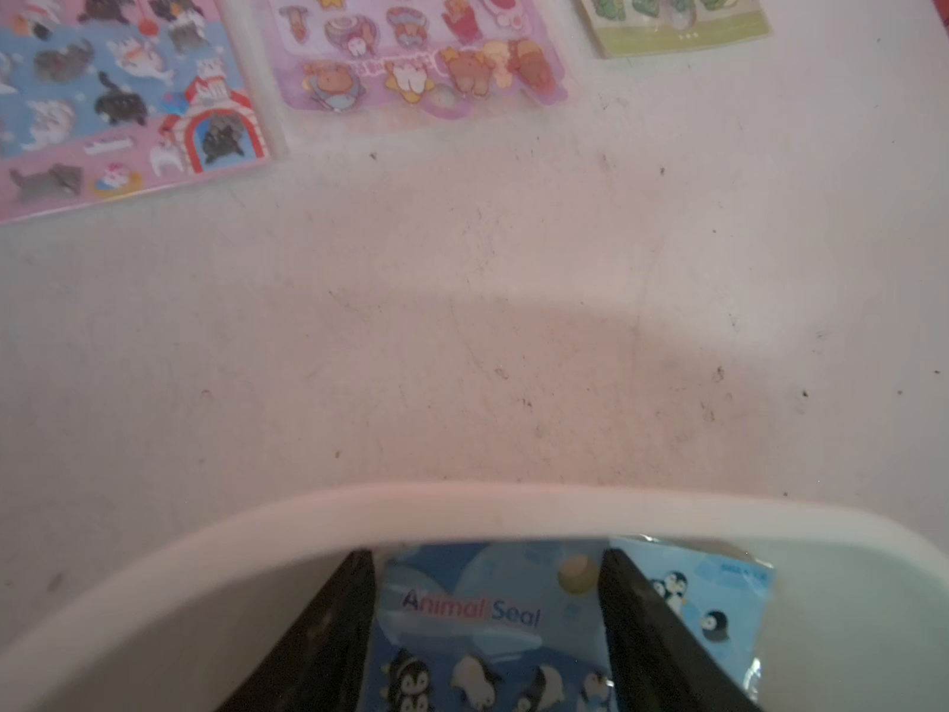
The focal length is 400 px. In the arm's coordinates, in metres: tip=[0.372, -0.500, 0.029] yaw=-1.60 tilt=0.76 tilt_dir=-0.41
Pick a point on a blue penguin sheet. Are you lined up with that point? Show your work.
Blue penguin sheet: pixel (540, 656)
Where the gripper would land, going straight down: (483, 573)
Gap right in the image ≈ 0.015 m
Gap up in the image ≈ -0.018 m
Image right, in the arm's axes = (cos(yaw), sin(yaw)) = (cos(-1.60), sin(-1.60)) = (-0.029, -1.000)
Image up, in the arm's axes = (-sin(yaw), cos(yaw)) = (1.000, -0.029)
Move = gap right × image right + gap up × image up = 0.015 × (-0.029, -1.000) + (-0.018) × (1.000, -0.029) = (-0.018, -0.014) m
Goal = tip + move = (0.372, -0.500) + (-0.018, -0.014) = (0.354, -0.514) m
Length of the move = √((-0.018)² + (-0.014)²) = 0.023 m
Lined up (within 0.02 m)? 0.023 ≥ 0.02, so no
